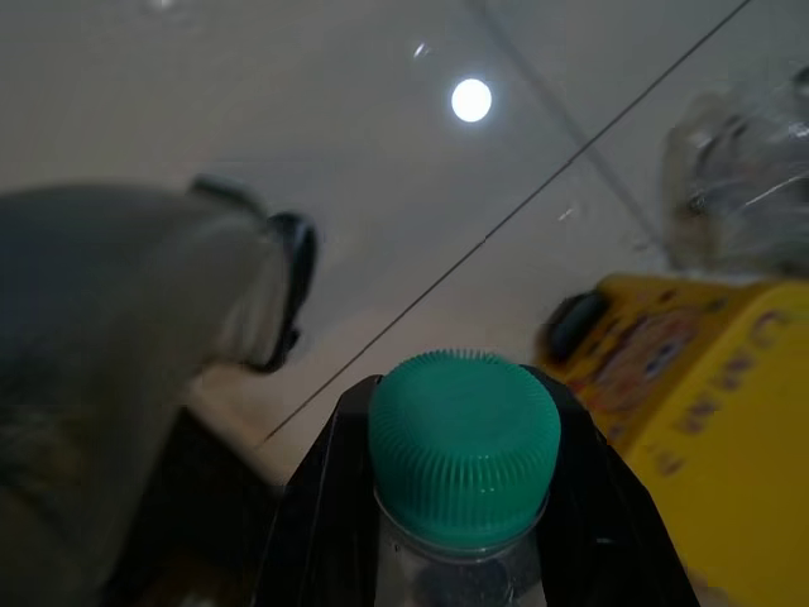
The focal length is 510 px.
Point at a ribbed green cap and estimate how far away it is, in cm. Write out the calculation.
Location: (464, 424)
Opposite edges: (464, 353), (464, 548)
Span in pixels = 548 - 353 = 195 px
True span ≈ 2.7 cm
Depth = focal length * true span / span in pixels = 510 * 2.7 / 195 = 7.1 cm
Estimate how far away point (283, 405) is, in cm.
64.6
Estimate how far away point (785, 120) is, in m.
0.590
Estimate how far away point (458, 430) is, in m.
0.067
